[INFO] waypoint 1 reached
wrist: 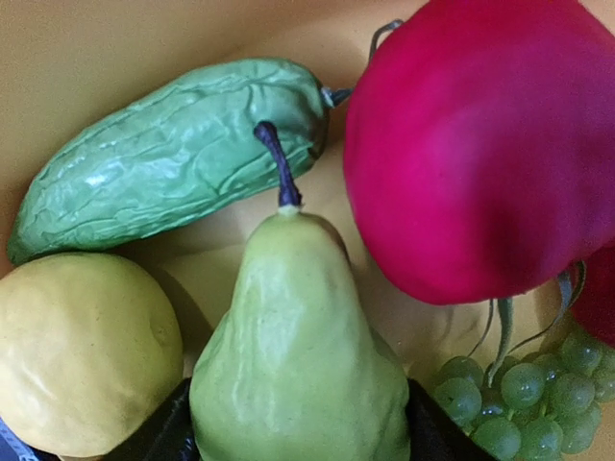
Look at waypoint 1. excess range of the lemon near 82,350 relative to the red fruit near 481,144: 2.9cm
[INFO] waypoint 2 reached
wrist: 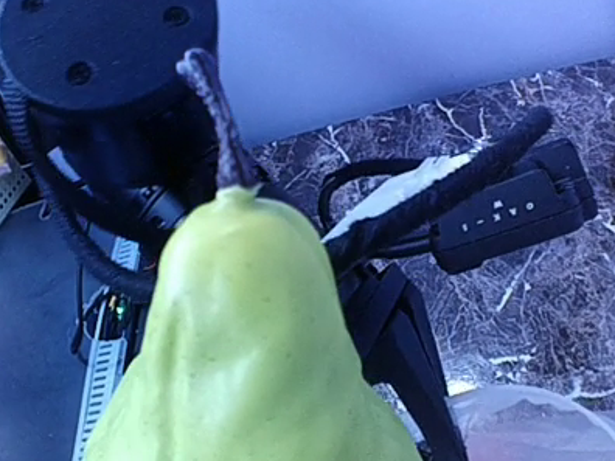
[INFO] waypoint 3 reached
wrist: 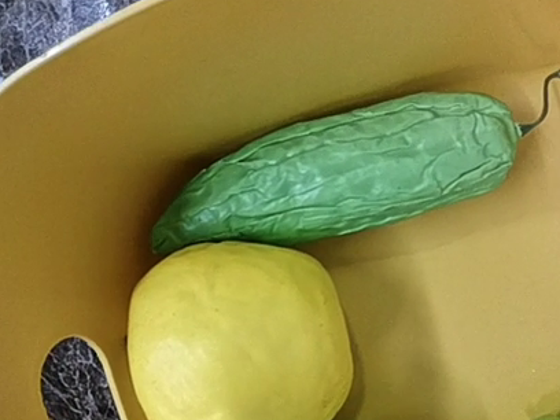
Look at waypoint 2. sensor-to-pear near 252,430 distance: 6.5cm
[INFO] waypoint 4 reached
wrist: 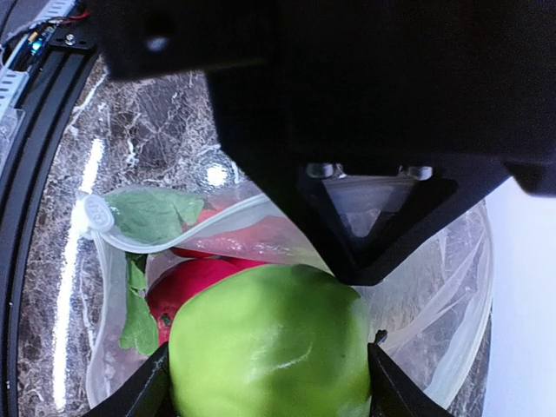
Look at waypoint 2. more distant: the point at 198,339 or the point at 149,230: the point at 149,230
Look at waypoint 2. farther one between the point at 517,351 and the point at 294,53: the point at 294,53
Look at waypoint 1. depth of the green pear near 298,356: 6.3cm
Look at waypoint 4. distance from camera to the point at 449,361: 36.5cm
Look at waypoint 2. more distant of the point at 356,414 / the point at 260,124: the point at 260,124
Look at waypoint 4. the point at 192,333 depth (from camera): 8.1cm
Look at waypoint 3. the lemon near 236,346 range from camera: 12.0cm
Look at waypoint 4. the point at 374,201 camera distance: 8.6cm
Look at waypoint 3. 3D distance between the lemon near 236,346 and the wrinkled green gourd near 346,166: 6.3cm
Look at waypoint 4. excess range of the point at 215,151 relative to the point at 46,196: 7.9cm
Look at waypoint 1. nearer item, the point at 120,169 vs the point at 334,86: the point at 120,169
